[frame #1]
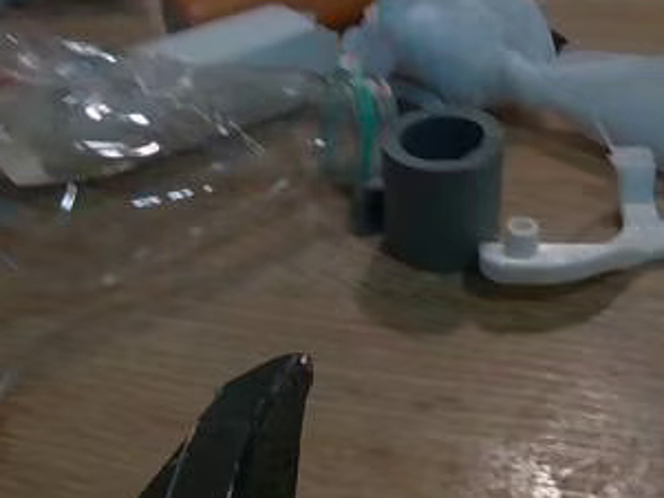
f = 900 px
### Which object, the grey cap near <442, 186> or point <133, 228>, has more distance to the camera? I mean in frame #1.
point <133, 228>

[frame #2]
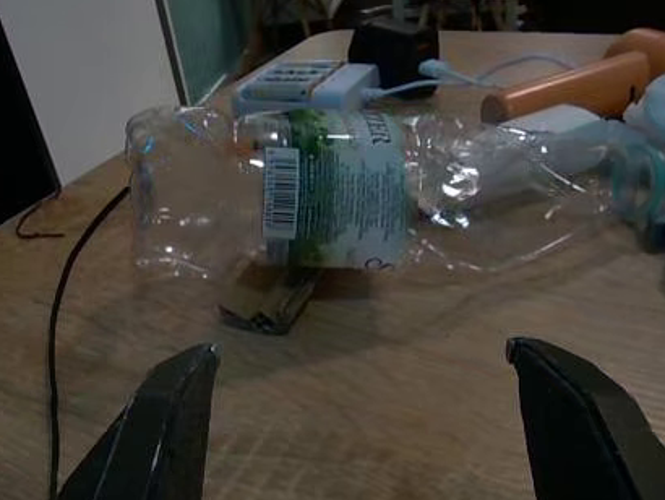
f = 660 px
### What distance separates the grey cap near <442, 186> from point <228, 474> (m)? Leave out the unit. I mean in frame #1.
0.129

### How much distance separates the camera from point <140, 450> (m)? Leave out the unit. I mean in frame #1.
0.173

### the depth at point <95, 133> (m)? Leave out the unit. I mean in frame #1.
0.237

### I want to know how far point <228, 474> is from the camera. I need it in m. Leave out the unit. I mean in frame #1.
0.082

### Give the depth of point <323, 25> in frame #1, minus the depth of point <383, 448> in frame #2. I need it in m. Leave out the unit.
0.125

